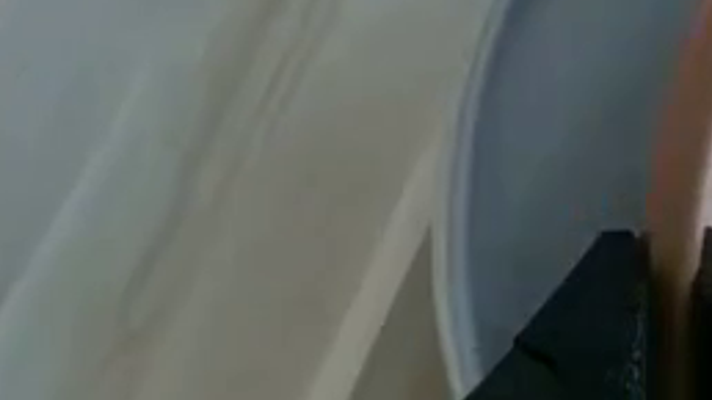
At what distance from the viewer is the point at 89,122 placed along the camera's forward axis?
0.29 m

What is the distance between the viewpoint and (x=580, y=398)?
0.213 feet

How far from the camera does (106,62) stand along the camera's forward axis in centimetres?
29.5

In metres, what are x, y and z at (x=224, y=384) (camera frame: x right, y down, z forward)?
(-0.037, 0.056, 0.297)

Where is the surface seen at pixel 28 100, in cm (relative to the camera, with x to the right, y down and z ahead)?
(-9.3, -3.0, 29.1)

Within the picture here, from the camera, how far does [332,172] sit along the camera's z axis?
306 mm

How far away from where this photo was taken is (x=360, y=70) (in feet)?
1.01

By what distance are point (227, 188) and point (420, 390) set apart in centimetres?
9.1

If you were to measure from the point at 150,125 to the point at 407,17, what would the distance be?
90mm

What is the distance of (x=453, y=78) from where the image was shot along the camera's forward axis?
0.32 meters

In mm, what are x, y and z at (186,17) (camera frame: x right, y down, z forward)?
(-52, -58, 300)

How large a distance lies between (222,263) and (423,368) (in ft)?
0.24

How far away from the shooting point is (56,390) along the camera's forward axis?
0.29 m

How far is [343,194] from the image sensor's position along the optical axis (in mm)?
307

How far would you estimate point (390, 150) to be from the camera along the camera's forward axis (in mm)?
310

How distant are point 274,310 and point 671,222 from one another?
220mm
